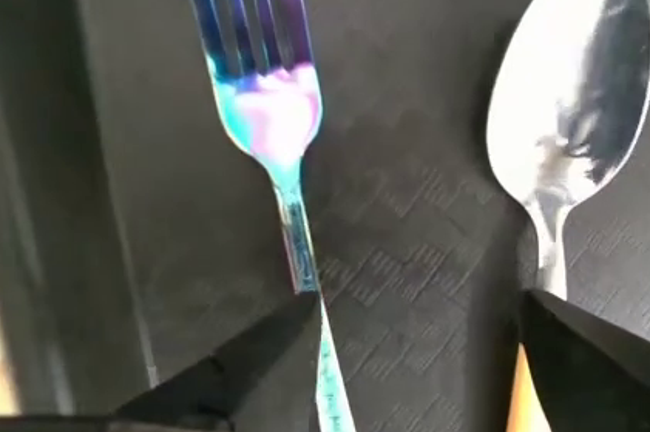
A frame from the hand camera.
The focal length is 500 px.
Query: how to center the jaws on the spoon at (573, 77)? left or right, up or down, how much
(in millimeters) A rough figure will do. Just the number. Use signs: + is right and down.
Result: (38, -46)
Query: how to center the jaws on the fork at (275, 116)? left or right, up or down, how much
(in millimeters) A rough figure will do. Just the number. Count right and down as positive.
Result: (-37, -37)
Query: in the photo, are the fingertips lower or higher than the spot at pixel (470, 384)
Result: higher
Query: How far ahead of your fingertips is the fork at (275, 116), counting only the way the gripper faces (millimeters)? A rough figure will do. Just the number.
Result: 29
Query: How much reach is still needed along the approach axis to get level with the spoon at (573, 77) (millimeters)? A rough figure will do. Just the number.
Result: 36
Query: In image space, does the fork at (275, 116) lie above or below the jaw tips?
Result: above
